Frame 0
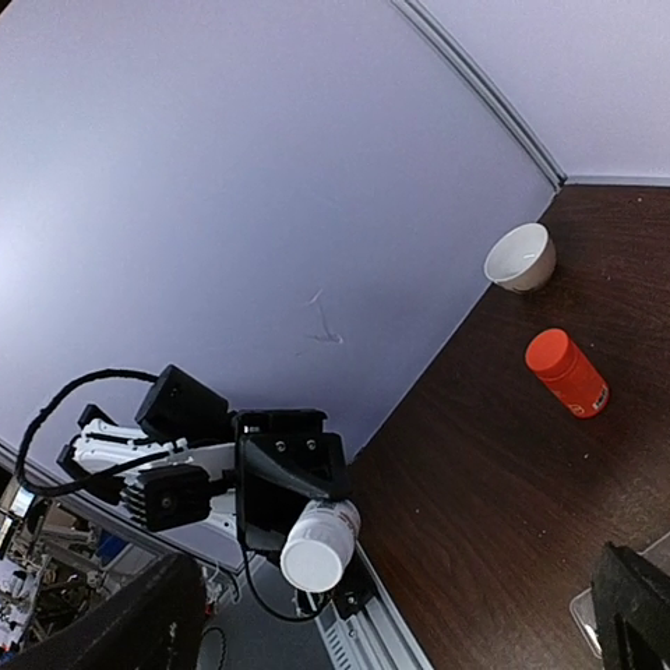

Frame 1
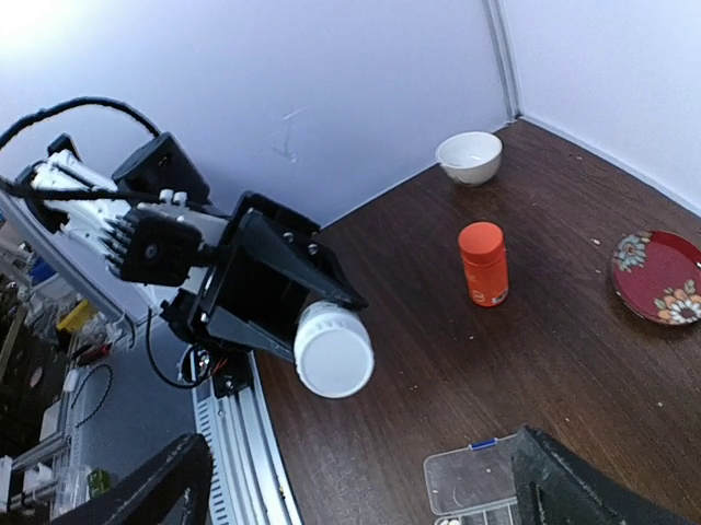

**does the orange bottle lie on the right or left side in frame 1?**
Right

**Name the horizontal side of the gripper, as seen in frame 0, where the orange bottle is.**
Right

